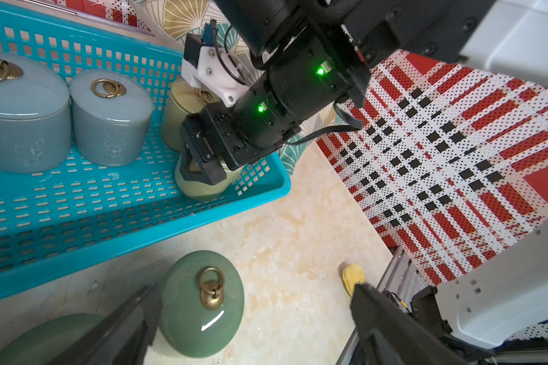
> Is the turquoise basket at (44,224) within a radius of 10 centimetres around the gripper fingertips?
nope
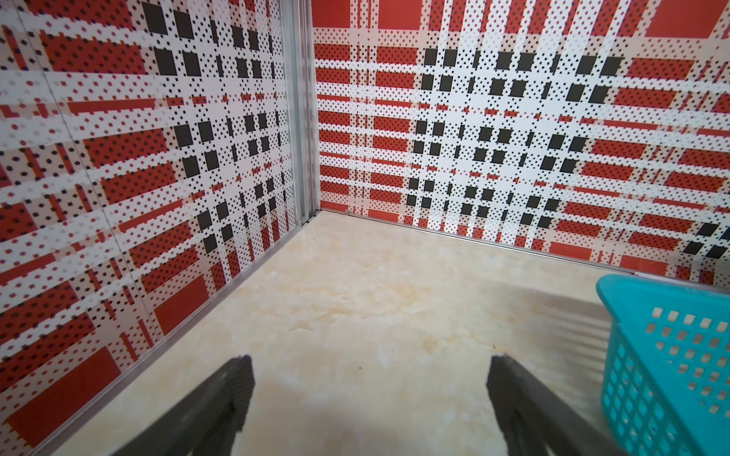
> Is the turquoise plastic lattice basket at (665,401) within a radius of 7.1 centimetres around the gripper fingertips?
nope
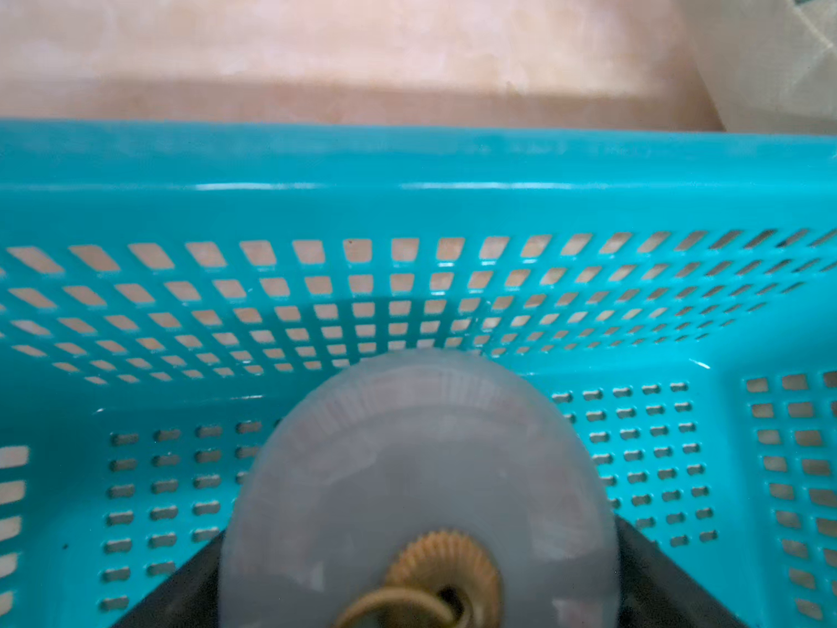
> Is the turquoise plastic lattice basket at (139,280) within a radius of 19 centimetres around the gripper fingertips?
yep
